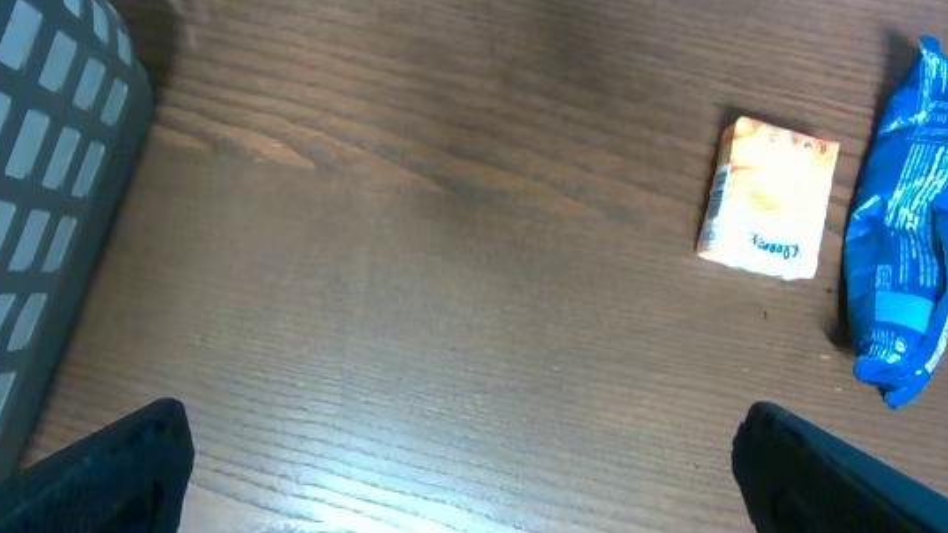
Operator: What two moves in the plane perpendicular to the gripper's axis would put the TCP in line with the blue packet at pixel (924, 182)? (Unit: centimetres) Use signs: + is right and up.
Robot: (24.5, -3.6)
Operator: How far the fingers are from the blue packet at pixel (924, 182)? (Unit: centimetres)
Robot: 32.5
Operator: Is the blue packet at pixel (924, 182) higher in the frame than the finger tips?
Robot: yes
